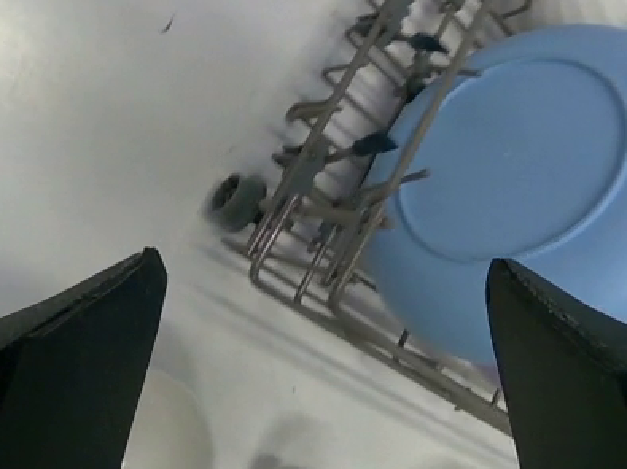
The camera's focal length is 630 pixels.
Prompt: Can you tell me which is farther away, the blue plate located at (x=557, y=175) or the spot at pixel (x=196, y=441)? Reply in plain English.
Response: I think the spot at pixel (x=196, y=441).

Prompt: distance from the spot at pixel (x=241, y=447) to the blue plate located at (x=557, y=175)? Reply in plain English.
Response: About 26.4 centimeters.

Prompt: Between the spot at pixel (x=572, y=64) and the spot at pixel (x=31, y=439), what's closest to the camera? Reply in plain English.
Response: Closer: the spot at pixel (x=31, y=439)

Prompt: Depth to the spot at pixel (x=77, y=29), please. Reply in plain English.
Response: 32.4 centimeters, roughly.

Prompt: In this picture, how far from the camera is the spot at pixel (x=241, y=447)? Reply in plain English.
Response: The spot at pixel (x=241, y=447) sits about 40.6 centimeters away.

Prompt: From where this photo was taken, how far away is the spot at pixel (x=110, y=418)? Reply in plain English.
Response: Around 12.3 centimeters.

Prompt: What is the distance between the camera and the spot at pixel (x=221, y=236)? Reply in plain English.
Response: Approximately 38.1 centimeters.

